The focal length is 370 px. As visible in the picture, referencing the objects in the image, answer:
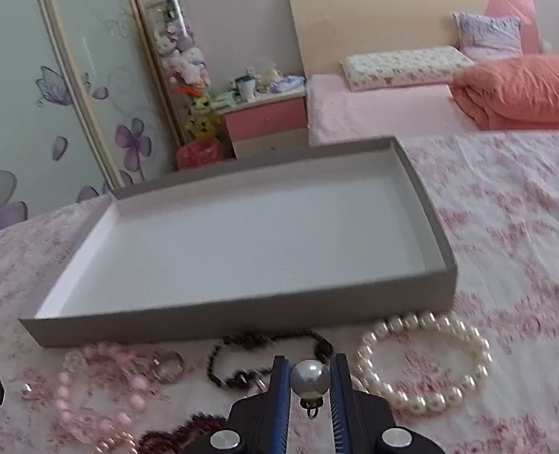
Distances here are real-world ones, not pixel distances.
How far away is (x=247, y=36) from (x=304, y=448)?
2.233 meters

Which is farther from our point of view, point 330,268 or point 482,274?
point 330,268

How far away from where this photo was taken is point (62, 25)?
47.67 inches

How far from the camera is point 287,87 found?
6.334ft

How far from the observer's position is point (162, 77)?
2113 mm

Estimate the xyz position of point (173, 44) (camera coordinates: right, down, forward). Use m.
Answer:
(-0.601, -1.026, 1.857)

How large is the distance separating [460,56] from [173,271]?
1.915m

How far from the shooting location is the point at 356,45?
1.917 meters

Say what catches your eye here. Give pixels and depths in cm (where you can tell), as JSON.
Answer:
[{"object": "pink bead bracelet", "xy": [102, 395]}, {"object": "large pearl pendant", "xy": [310, 378], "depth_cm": 11.1}, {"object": "tray", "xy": [251, 313], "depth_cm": 21.0}, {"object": "dark red bead string", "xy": [178, 434]}, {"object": "black bead bracelet", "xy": [251, 359]}, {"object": "bed", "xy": [433, 104], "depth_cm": 137.2}]

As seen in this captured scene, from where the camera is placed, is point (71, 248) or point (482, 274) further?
point (71, 248)

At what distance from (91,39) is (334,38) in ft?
4.188

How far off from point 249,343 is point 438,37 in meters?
2.195

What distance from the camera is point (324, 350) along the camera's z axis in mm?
196

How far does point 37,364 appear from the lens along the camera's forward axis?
0.246 m

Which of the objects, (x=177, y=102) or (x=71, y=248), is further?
(x=177, y=102)

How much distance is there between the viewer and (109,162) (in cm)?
155.6

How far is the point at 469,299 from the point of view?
0.677ft

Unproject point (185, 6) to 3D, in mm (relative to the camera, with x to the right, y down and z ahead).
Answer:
(-559, -1283, 1844)
